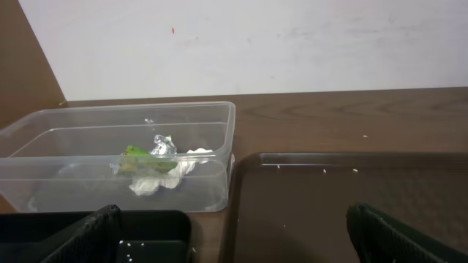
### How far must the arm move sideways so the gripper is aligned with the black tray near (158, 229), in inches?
Should be 3.4 inches to the left.

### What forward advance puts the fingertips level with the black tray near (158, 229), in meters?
Roughly 0.120 meters.

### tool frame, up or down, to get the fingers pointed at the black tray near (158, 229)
It's down.

